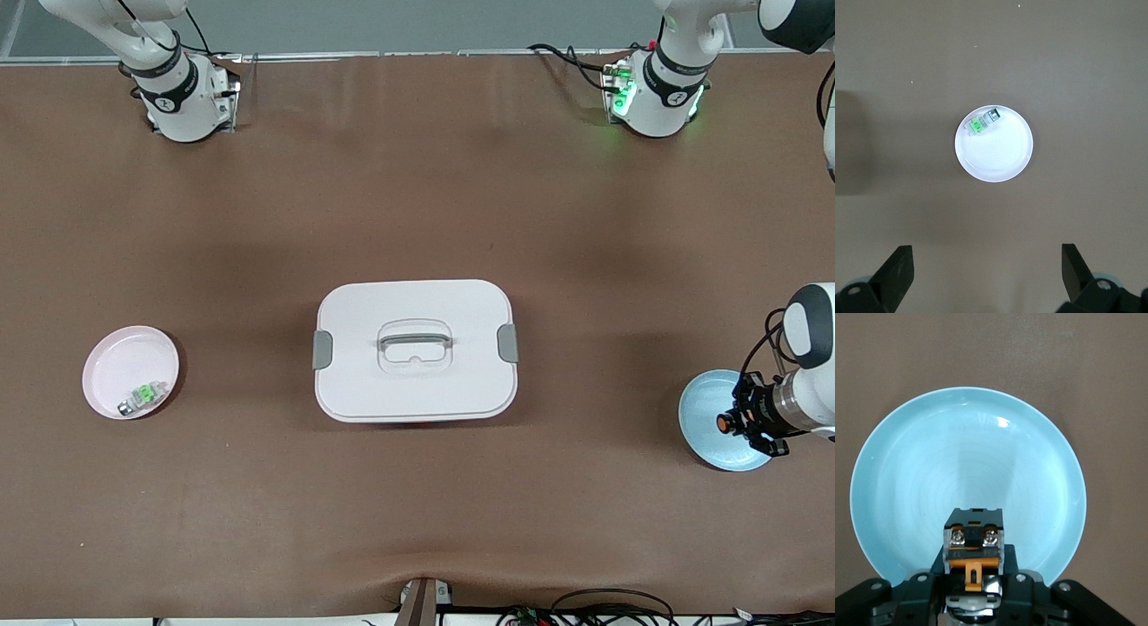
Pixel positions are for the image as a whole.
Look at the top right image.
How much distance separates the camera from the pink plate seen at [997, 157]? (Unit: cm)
62.1 cm

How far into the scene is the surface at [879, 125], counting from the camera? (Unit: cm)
61.7 cm

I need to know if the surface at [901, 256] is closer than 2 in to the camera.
no

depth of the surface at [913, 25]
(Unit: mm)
567 mm

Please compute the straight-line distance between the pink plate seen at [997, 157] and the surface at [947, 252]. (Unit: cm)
29.5 cm

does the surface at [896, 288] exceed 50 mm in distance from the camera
yes

